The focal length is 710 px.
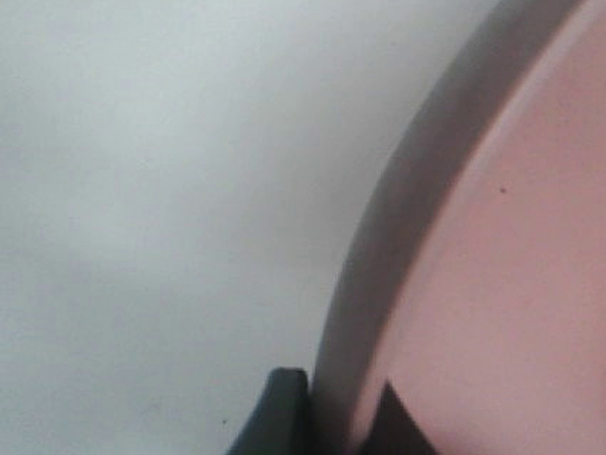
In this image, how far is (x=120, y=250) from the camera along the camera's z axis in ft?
0.65

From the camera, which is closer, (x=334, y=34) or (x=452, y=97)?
(x=452, y=97)

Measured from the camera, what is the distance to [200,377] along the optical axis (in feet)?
0.73

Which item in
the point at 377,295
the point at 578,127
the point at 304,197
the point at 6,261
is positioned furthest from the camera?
the point at 304,197

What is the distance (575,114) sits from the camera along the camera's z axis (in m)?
0.11

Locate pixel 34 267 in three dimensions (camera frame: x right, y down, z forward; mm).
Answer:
(-70, 11, 190)

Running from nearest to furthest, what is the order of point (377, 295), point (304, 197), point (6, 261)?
point (377, 295) < point (6, 261) < point (304, 197)

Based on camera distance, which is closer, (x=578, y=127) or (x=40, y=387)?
(x=578, y=127)

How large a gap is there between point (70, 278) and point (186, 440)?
2.70 inches

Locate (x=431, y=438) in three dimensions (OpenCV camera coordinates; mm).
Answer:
(22, 36, 121)

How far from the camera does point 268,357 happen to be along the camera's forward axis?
0.23 m

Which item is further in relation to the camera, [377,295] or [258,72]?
[258,72]

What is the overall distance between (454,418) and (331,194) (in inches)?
4.02

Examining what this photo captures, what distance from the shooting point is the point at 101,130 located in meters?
0.18

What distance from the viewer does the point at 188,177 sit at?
7.71 inches

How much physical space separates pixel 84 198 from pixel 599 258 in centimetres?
12.6

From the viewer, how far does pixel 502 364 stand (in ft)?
0.41

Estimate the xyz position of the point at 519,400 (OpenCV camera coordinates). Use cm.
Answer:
(4.0, 3.1, 12.9)

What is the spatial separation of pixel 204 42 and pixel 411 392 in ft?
0.36

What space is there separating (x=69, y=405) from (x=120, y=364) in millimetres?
18

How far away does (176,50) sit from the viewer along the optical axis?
0.18m

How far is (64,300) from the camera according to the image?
19.6cm

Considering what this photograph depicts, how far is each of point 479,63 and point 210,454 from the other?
18.4 centimetres
